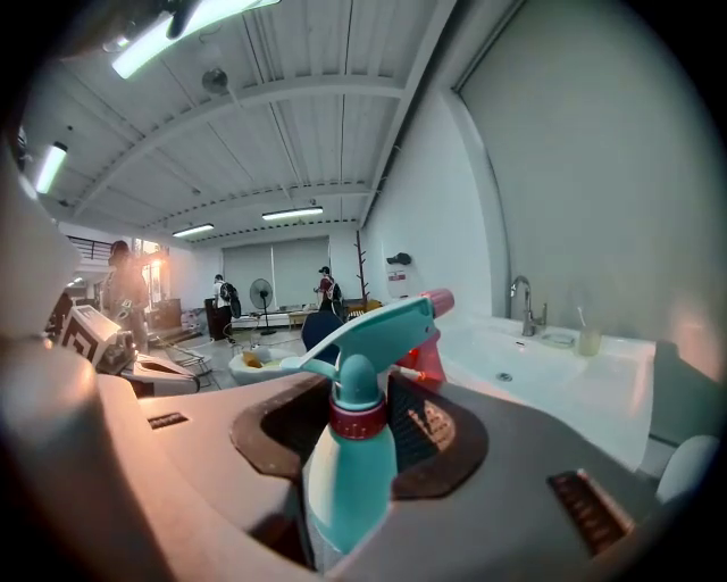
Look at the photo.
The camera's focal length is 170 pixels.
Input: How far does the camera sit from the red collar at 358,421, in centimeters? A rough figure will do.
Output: 8 centimeters
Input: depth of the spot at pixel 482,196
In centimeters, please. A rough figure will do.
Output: 81 centimeters
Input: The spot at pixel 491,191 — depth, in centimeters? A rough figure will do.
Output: 82 centimeters
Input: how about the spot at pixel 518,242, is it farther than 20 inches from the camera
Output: yes
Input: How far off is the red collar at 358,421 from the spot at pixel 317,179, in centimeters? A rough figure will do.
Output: 334 centimeters
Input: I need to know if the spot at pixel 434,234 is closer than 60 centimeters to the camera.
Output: no
